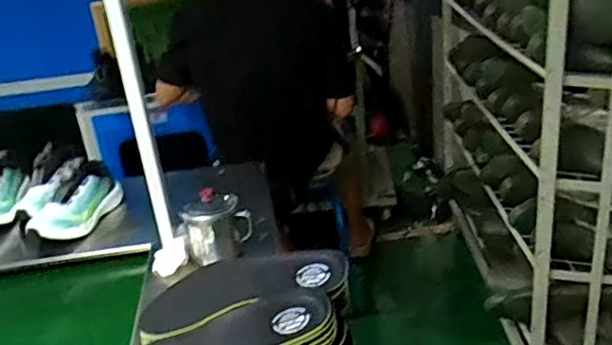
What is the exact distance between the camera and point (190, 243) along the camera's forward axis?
3.353ft

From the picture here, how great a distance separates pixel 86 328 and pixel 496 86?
124.8cm

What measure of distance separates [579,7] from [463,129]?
81.3 centimetres

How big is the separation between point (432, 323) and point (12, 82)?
1.940 metres

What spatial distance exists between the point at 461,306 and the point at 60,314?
1.204 m

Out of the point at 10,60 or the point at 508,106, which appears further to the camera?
the point at 10,60

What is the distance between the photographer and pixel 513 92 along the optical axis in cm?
160.2

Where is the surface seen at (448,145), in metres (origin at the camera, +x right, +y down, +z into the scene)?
(0.547, -0.104, 2.276)

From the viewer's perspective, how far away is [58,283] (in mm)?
1136

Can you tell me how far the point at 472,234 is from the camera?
6.986 feet

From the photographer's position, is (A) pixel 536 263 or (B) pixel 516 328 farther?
(B) pixel 516 328

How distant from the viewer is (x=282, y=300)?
69.5 centimetres

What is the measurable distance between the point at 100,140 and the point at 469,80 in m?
1.356

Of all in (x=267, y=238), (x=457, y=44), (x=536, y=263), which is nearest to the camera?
(x=267, y=238)

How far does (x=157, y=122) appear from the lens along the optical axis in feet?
7.187

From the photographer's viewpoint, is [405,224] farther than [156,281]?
Yes

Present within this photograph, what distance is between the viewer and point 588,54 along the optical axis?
4.248ft

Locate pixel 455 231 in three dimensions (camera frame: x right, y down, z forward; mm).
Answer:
(650, 258, 2586)

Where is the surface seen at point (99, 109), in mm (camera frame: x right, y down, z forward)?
(-784, -238, 2246)

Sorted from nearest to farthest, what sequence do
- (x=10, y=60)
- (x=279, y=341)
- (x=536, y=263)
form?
(x=279, y=341) < (x=536, y=263) < (x=10, y=60)

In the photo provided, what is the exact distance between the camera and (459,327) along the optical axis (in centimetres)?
178.8

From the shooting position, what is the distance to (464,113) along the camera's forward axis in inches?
79.40

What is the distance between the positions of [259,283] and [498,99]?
1.163 metres
